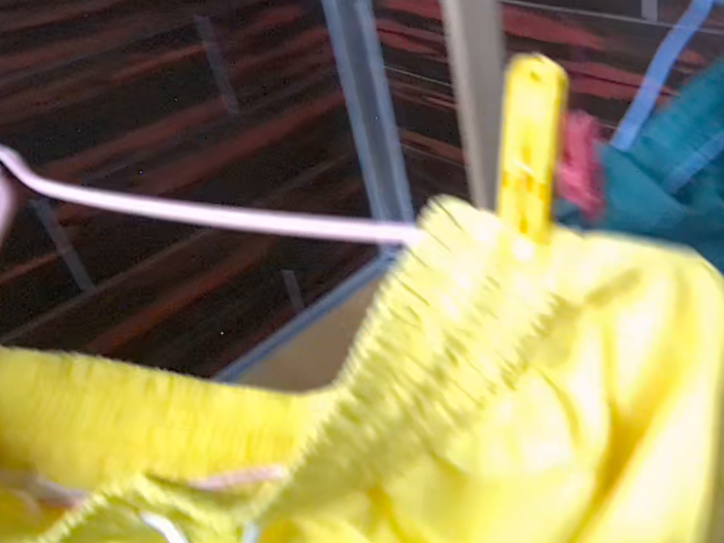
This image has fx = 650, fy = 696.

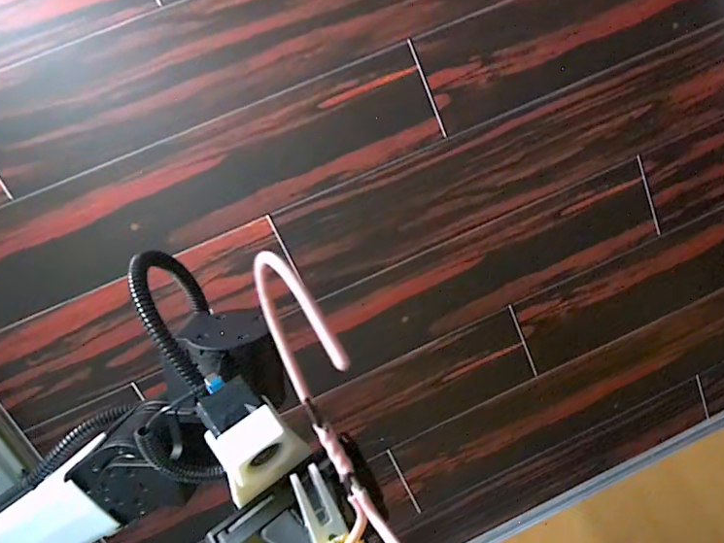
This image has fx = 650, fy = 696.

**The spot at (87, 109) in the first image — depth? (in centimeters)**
About 80.2 cm.

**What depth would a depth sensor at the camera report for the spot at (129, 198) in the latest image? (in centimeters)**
It's roughly 84.4 cm from the lens.

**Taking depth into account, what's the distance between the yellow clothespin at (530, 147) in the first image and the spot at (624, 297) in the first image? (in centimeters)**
Roughly 5.3 cm.

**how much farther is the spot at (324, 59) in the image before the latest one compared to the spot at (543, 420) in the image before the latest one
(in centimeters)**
It's 75.1 cm farther away.

